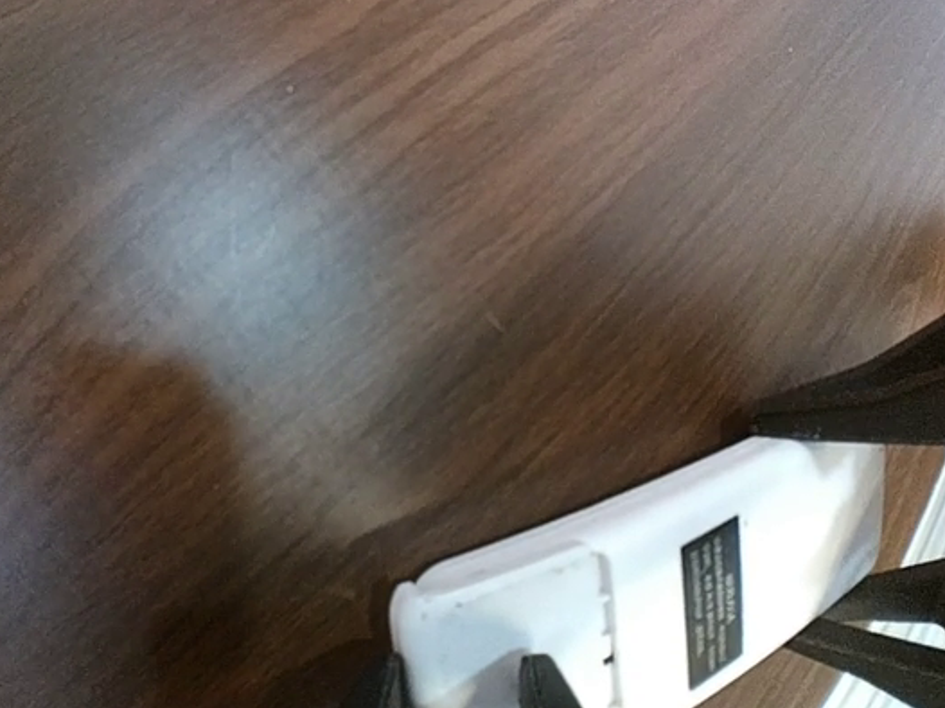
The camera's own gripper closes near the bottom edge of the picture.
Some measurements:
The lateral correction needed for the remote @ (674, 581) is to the right.
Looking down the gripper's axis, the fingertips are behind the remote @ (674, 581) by 0.6 inches.
